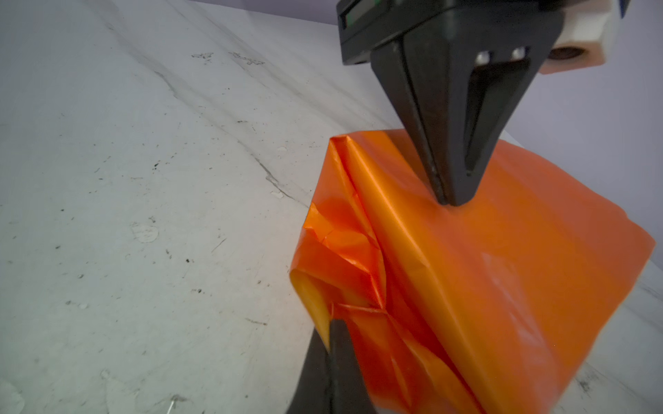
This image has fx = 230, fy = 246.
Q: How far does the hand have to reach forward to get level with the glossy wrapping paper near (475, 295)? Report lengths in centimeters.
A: Approx. 1 centimeter.
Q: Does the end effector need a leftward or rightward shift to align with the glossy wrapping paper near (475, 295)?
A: Right.
